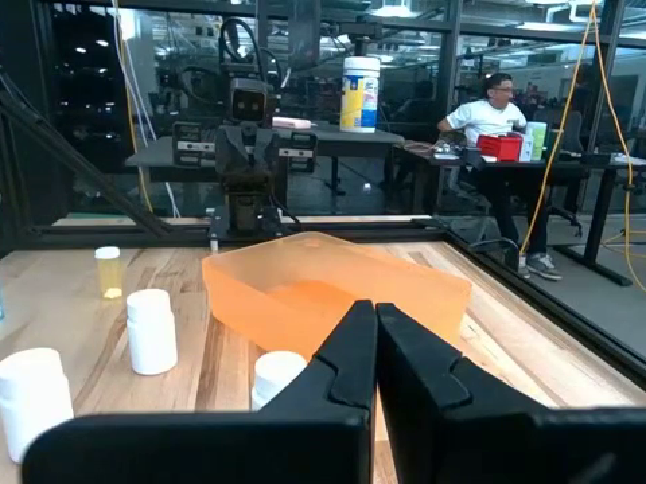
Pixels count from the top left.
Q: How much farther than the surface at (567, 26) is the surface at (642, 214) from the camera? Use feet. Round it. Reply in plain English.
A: 2 feet more distance.
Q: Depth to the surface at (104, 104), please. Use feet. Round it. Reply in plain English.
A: The camera is 11 feet from the surface at (104, 104).
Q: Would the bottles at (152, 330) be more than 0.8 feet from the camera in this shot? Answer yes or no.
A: yes
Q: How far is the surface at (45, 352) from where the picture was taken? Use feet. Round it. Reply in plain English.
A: About 1 foot from the camera.
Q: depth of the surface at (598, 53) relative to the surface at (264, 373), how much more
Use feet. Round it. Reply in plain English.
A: 10 feet, approximately.
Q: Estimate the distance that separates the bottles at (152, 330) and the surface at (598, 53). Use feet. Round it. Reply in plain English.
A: Just about 13 feet.
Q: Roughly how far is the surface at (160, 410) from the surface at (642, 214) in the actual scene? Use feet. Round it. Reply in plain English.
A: Roughly 17 feet.
